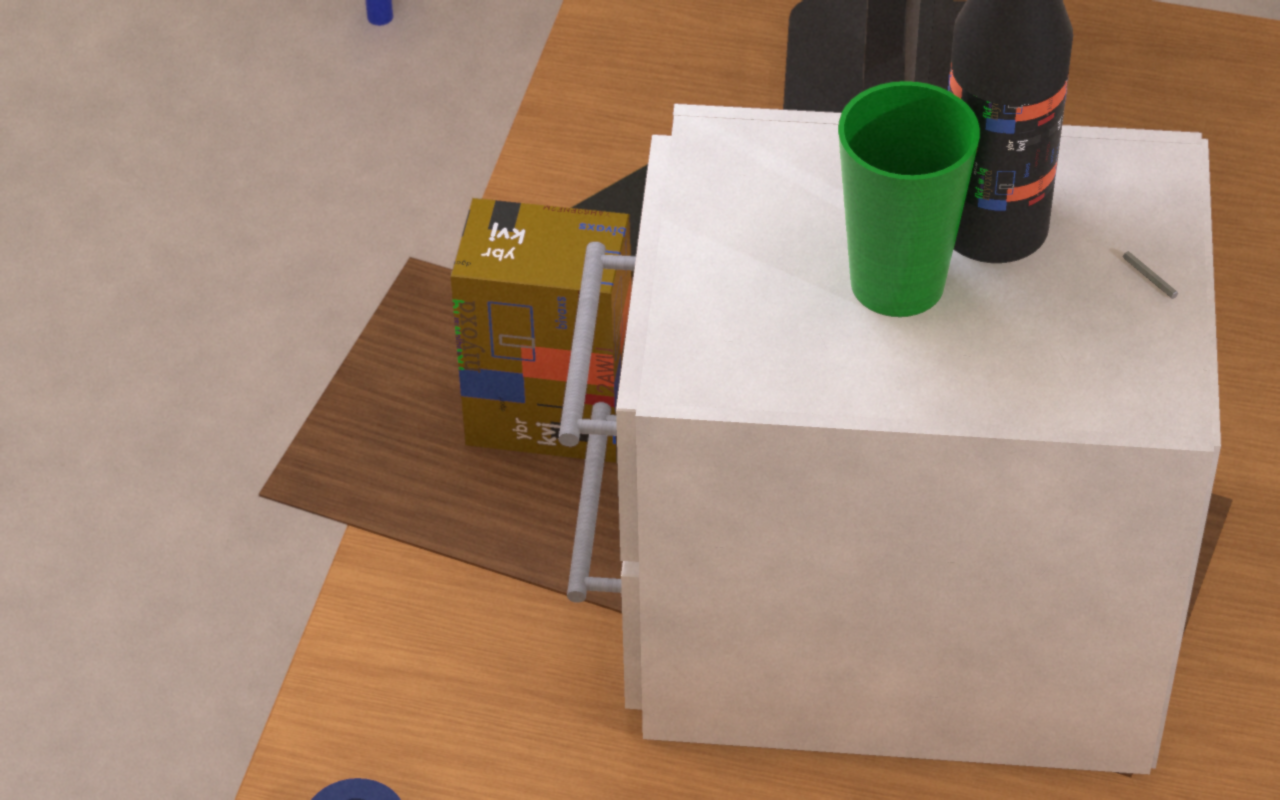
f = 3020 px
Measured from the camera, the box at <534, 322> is 1.8 meters away.
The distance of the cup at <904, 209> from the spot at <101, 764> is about 1.3 meters.
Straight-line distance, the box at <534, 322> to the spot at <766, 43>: 0.4 meters.
